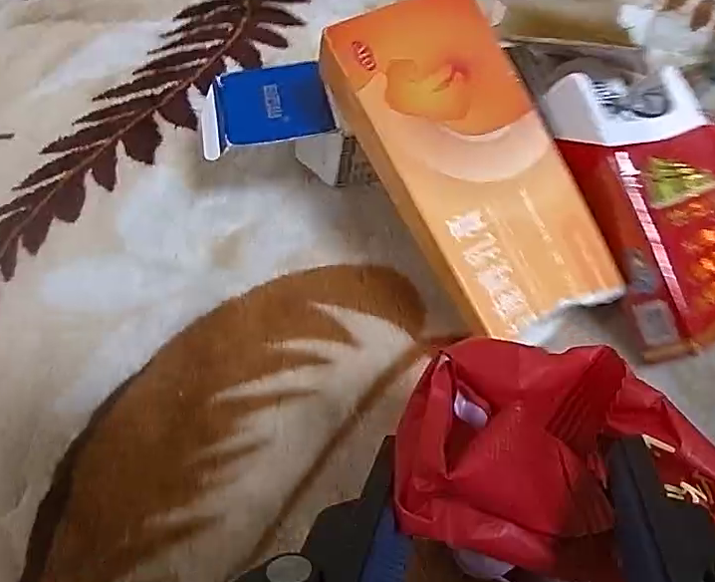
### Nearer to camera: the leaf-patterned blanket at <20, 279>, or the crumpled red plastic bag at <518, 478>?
The closer one is the crumpled red plastic bag.

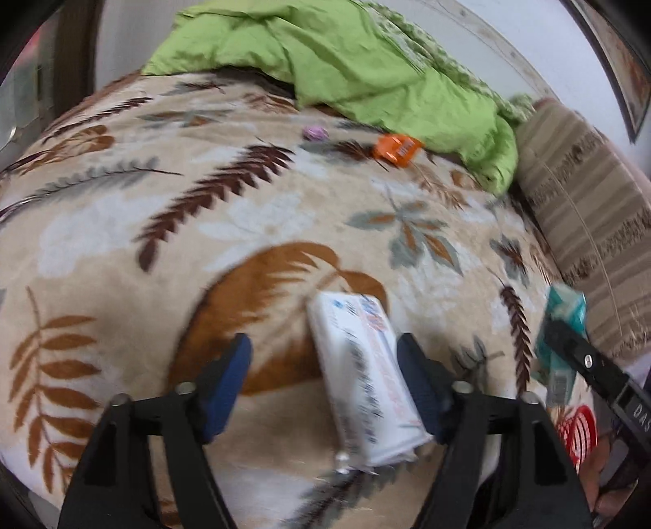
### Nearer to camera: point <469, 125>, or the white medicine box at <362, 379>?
The closer one is the white medicine box at <362, 379>.

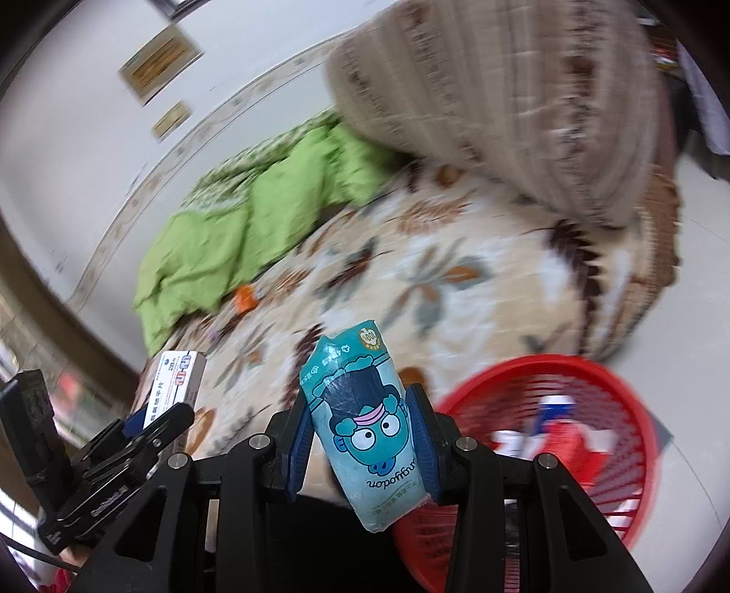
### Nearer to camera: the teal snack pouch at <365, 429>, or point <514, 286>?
The closer one is the teal snack pouch at <365, 429>.

